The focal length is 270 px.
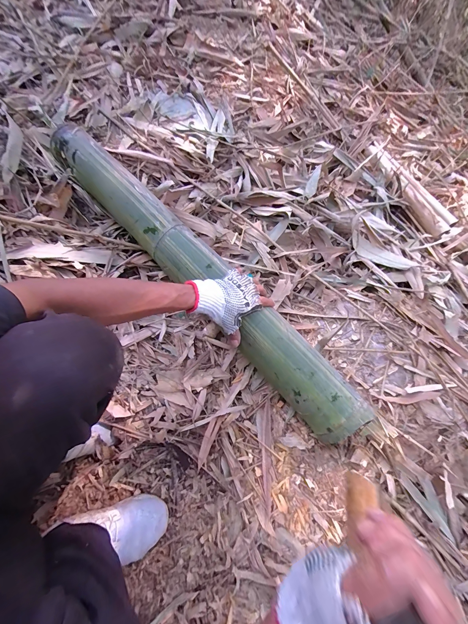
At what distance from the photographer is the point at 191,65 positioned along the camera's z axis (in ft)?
3.390

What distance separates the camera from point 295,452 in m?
0.550

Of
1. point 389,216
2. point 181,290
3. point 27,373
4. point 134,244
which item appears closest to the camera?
point 27,373

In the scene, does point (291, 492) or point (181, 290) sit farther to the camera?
point (291, 492)

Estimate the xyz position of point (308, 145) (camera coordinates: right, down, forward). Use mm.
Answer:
(245, -545, 873)

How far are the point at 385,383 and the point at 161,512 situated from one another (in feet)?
1.726

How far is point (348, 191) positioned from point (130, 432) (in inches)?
35.95

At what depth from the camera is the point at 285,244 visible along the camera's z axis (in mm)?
731

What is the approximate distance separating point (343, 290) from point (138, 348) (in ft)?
1.728

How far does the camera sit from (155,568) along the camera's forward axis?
0.489 m

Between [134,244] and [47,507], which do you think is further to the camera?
[134,244]

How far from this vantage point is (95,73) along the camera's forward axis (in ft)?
2.978

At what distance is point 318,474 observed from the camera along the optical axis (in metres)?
0.535

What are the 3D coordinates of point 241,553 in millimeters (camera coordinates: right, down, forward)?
(14, 448, 494)

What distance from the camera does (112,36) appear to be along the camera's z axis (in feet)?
3.404

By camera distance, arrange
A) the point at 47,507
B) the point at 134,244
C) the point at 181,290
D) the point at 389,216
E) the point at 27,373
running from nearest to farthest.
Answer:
the point at 27,373 < the point at 181,290 < the point at 47,507 < the point at 134,244 < the point at 389,216

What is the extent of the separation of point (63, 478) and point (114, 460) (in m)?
0.095

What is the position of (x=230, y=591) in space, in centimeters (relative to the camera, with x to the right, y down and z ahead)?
(-0.6, 49.5, 47.3)

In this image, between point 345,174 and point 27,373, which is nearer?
point 27,373

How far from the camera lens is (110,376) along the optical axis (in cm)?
26.6

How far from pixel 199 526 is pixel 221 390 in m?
0.257

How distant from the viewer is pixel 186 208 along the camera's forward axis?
2.457 feet

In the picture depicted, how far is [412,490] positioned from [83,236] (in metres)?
0.904
